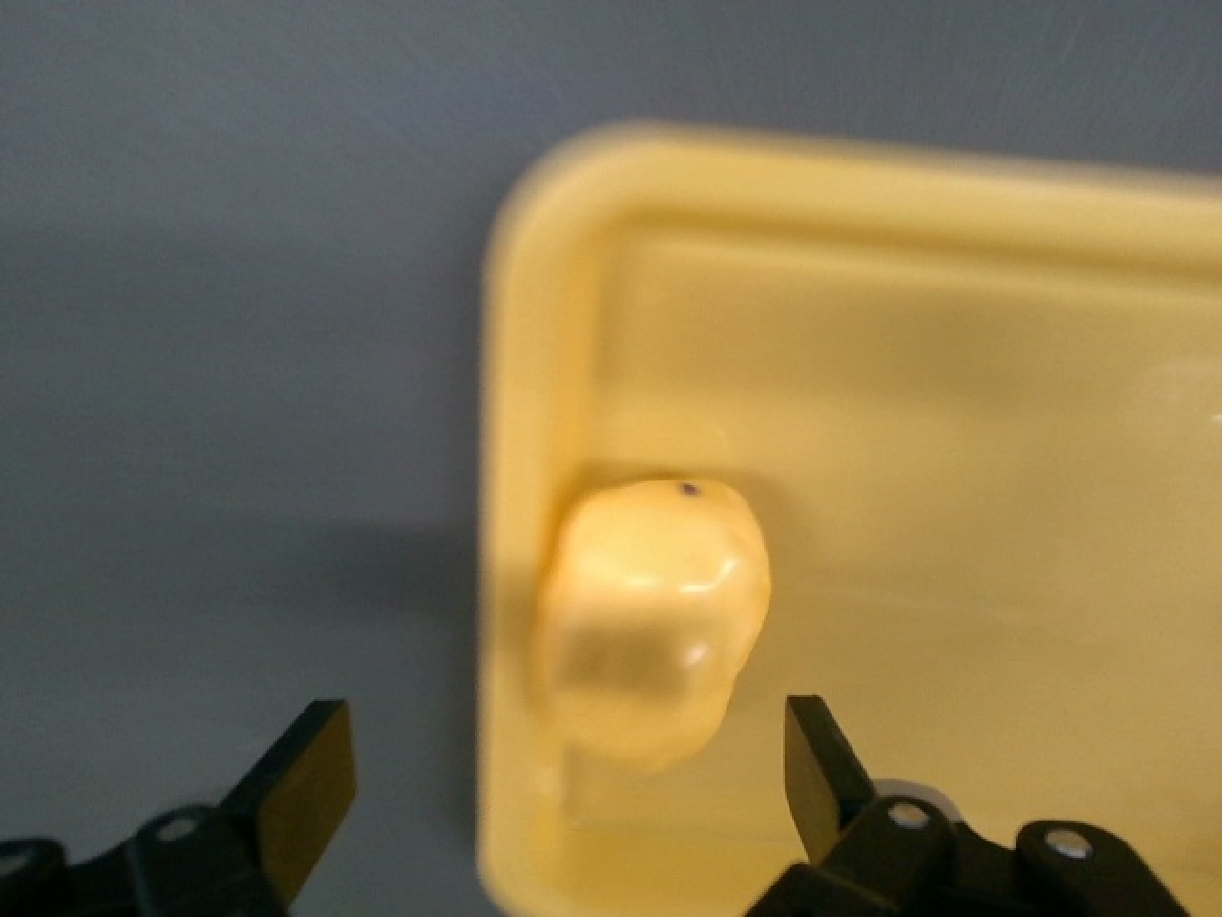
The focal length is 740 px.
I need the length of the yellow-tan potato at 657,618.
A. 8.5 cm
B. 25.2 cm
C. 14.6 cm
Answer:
A
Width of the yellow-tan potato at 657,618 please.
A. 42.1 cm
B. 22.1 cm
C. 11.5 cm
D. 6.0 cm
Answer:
D
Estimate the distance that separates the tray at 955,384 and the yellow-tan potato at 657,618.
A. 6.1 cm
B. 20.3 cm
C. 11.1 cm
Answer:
C
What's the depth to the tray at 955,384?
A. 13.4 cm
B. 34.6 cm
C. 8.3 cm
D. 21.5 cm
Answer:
D
